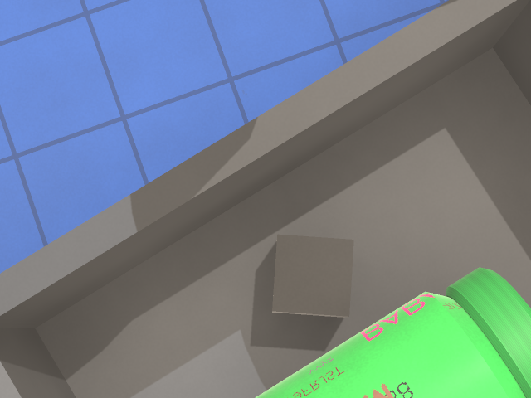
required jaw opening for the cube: 2.4 centimetres
